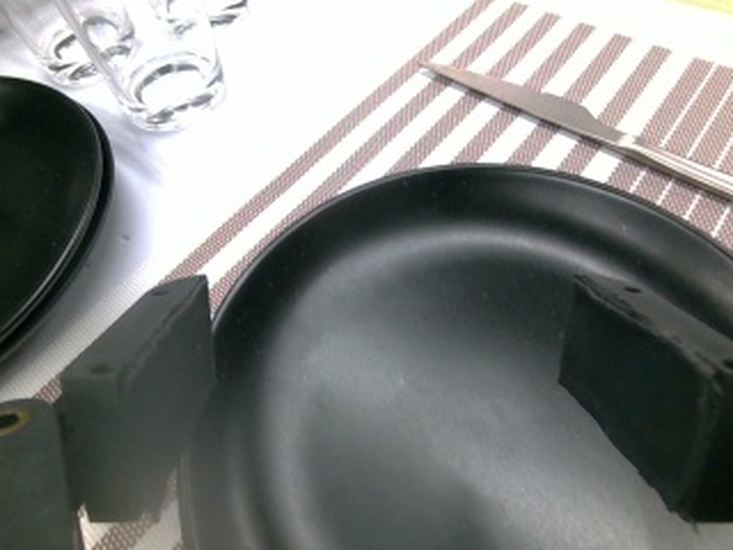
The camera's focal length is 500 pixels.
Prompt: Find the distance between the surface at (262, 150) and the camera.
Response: 27.1 centimetres

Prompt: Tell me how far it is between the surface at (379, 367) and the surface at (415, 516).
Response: 5.3 centimetres

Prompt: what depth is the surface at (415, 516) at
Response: 16.3 centimetres

